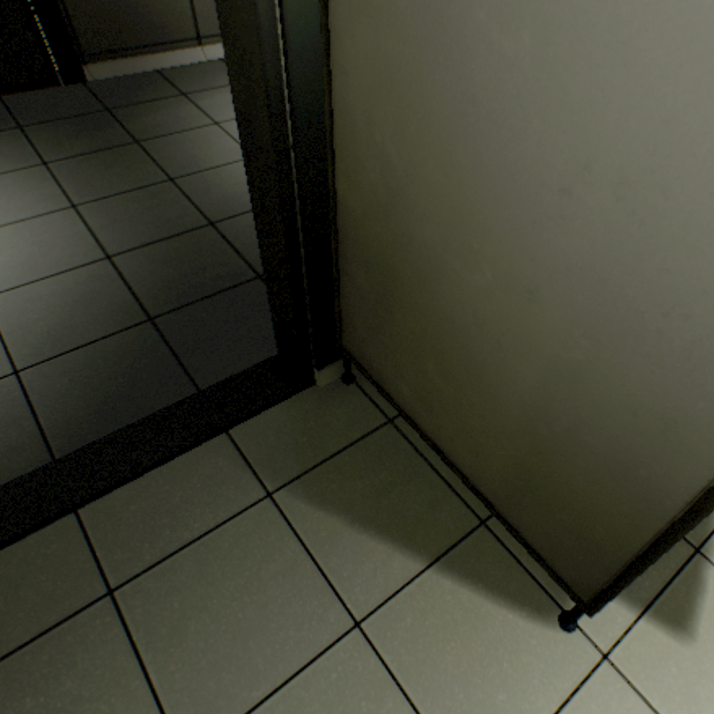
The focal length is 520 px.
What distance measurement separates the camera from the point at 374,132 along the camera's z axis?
46.7 inches

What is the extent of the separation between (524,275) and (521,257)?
1.4 inches

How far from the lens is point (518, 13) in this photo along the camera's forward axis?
76cm

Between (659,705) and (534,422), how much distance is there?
907 mm

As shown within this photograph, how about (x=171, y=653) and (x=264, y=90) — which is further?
(x=171, y=653)

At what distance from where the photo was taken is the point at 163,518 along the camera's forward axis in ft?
5.62

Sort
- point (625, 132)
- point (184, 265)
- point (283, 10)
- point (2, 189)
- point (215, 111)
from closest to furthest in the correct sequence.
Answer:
point (625, 132) < point (283, 10) < point (184, 265) < point (2, 189) < point (215, 111)

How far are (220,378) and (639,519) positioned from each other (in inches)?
61.8

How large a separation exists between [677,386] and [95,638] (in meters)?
1.57

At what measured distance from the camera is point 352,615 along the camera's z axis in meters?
1.50

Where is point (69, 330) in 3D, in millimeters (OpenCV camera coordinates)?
(-1144, -102, 2266)

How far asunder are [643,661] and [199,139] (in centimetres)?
345

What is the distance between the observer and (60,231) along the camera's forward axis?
2.72m

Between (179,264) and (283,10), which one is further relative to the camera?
(179,264)

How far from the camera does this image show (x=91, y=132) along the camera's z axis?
339 cm

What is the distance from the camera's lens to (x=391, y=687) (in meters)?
1.37

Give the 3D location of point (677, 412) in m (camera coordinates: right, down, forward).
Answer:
(0.53, 0.09, 0.81)

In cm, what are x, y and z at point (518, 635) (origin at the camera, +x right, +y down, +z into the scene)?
(47, 80, 144)

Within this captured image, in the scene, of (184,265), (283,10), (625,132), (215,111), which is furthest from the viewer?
(215,111)

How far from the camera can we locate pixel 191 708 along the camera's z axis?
4.49 feet

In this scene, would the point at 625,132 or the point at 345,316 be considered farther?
the point at 345,316

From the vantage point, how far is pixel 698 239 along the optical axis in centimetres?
66

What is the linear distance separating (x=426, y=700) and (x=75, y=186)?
9.69ft
